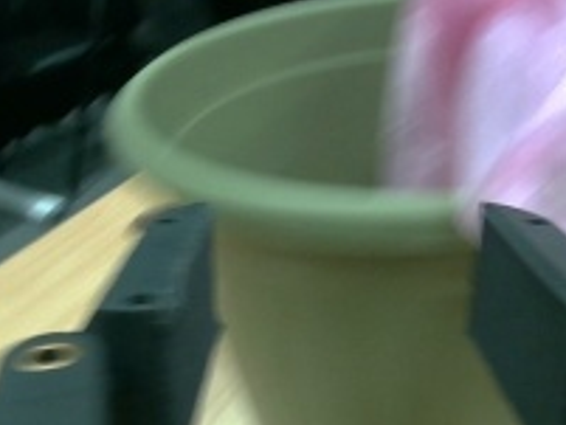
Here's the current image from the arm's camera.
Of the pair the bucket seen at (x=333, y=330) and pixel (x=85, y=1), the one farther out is pixel (x=85, y=1).
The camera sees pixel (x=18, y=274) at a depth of 49.5 centimeters.
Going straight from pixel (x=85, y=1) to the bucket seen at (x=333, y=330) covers 217.1 centimeters.
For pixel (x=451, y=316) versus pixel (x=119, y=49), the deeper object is pixel (x=119, y=49).
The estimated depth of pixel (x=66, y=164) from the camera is 217.2 centimeters.
